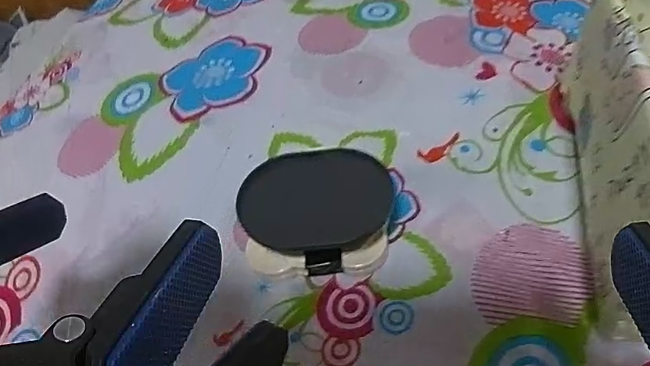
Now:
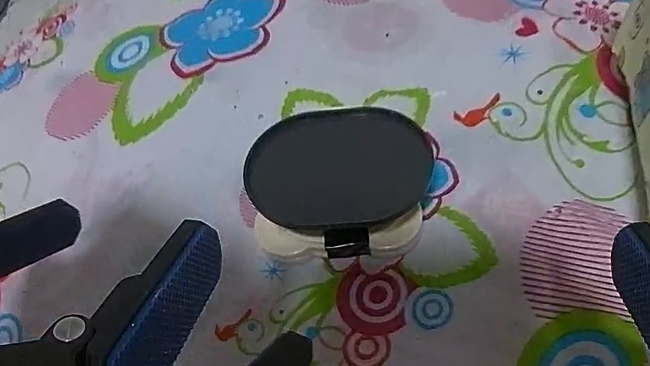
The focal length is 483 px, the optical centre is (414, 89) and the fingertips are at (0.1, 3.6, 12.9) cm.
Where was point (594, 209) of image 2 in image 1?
[540, 231]
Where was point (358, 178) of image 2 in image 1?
[332, 208]
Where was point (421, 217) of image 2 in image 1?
[386, 240]
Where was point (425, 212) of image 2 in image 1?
[390, 236]
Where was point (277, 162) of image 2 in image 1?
[264, 196]
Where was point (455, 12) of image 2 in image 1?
[422, 59]
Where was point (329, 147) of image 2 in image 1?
[309, 183]
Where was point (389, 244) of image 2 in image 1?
[359, 263]
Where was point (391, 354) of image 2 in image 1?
[361, 355]
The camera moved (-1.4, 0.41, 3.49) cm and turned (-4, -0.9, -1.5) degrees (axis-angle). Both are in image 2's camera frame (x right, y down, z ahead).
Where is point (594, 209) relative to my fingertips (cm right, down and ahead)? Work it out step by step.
Match in image 1: (540, 231)
Lens distortion: too large to triangulate
Depth by eye ≈ 19.4 cm
Right of the camera ≈ 7.8 cm
Down from the camera ≈ 5.2 cm
Offset = (right, down, depth) - fingertips = (7.8, 5.2, 19.4) - (0.1, 3.6, 12.9) = (7.7, 1.6, 6.5) cm
Would closing now pinch that exact spot? no
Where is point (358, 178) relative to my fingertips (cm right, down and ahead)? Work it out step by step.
Match in image 1: (332, 208)
Lens distortion: too large to triangulate
Depth by eye ≈ 17.7 cm
Right of the camera = (x - centre x) × depth / focal length = (358 - 414) × 17.7 / 483 = -2.1 cm
Down from the camera = (y - centre y) × depth / focal length = (178 - 89) × 17.7 / 483 = 3.3 cm
Offset = (right, down, depth) - fingertips = (-2.1, 3.3, 17.7) - (0.1, 3.6, 12.9) = (-2.2, -0.3, 4.8) cm
Would closing now pinch that exact spot? no
